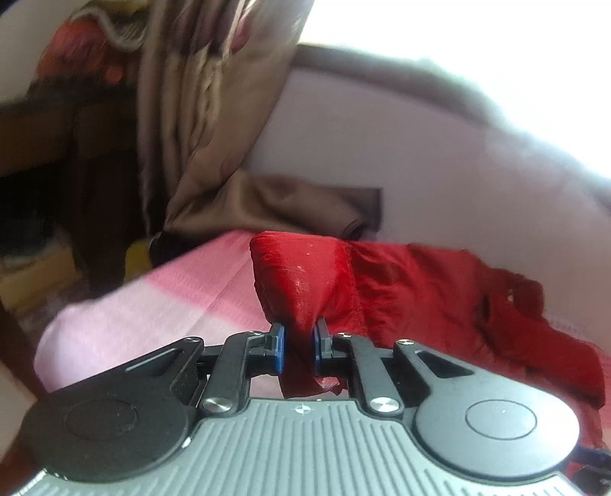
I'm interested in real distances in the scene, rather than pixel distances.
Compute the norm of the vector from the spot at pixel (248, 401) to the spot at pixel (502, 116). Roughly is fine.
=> Just about 70 centimeters.
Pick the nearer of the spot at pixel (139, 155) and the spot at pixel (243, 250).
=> The spot at pixel (243, 250) is in front.
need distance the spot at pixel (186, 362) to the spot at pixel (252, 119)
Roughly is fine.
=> Around 68 centimeters, point to point.
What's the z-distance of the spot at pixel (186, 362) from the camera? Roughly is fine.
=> It's 8 centimeters away.
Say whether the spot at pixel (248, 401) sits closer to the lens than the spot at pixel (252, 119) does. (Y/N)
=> Y
